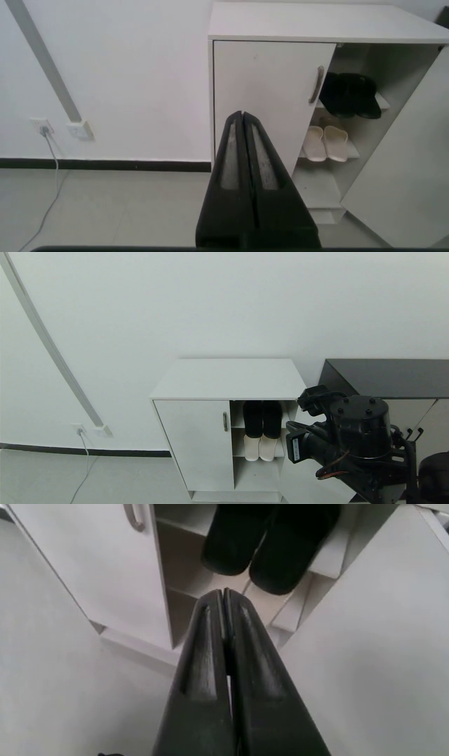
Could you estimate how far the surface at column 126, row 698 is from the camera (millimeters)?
975 millimeters, roughly.

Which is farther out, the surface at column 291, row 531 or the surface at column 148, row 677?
The surface at column 148, row 677, it's more distant.

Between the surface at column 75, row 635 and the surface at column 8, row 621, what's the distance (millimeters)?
Around 245 millimeters.

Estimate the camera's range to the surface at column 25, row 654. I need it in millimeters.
The surface at column 25, row 654 sits about 1003 millimeters away.

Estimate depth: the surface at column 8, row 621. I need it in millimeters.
Estimated at 1041 millimeters.

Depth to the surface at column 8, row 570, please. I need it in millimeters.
It's roughly 1102 millimeters from the lens.

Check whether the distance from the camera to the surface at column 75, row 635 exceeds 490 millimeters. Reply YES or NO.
YES.

